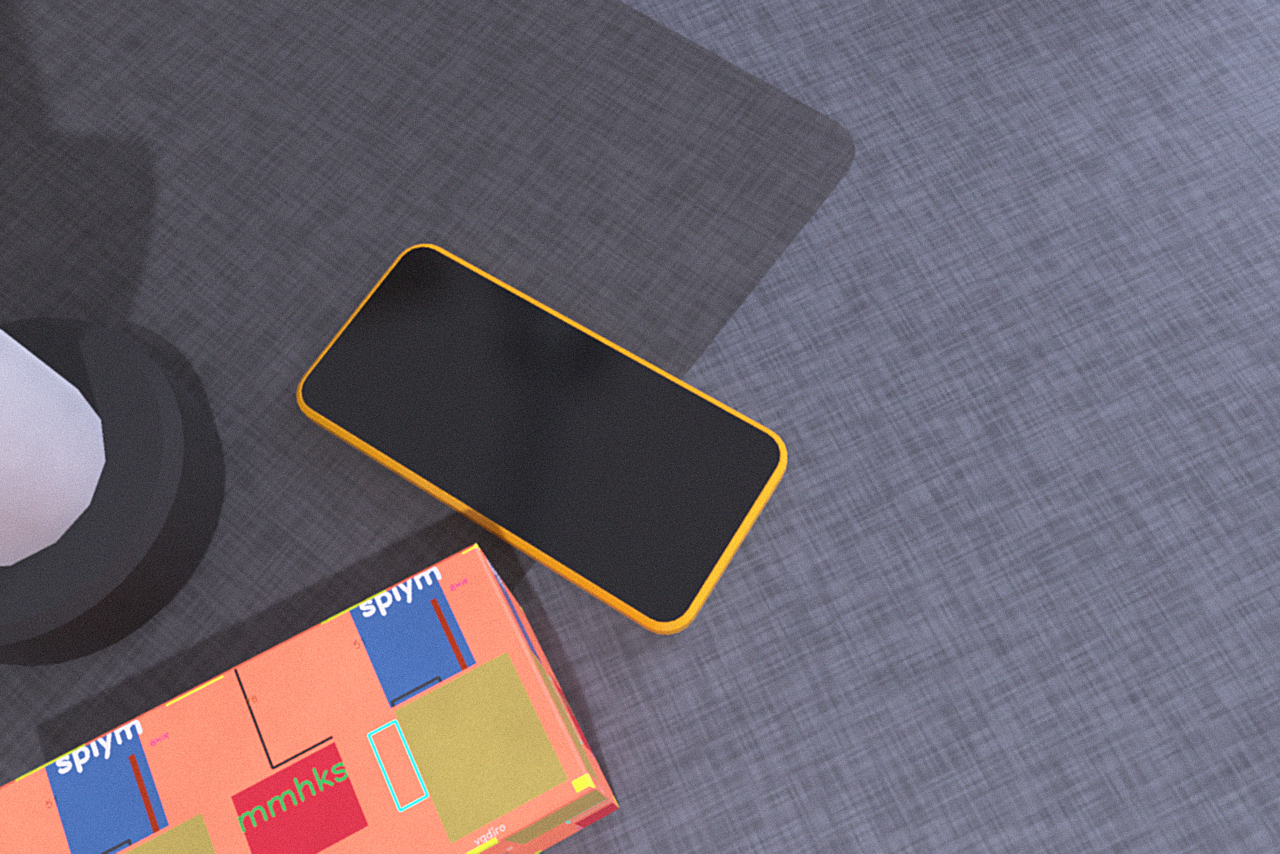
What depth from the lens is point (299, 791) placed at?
0.248 m

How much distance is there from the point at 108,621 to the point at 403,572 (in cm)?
8.1

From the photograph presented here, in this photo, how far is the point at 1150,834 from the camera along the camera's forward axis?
0.298m

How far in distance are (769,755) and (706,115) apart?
0.691ft

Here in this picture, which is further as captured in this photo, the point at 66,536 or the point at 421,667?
the point at 66,536

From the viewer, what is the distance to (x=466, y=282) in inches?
14.26

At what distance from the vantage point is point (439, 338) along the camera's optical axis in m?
0.355

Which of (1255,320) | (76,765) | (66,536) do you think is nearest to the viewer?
(76,765)

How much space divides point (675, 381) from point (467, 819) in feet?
0.486

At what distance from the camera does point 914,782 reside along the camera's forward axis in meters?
0.306

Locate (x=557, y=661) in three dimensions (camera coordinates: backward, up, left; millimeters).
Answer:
(-324, -66, 23)

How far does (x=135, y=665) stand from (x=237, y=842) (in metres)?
0.107

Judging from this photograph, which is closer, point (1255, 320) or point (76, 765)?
point (76, 765)

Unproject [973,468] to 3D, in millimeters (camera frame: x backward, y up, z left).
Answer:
(-338, -12, -98)

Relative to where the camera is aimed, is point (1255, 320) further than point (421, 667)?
Yes

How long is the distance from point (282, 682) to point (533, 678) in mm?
57

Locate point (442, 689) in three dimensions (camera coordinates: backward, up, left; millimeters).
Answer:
(-254, -58, 44)

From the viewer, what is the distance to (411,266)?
36.6 cm

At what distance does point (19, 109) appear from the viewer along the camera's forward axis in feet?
1.343

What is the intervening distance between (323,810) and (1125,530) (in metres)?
0.228

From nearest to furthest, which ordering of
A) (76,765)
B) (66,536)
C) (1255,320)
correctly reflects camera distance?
1. (76,765)
2. (66,536)
3. (1255,320)

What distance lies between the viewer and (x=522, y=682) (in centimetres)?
25.3

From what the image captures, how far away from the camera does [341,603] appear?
13.16 inches
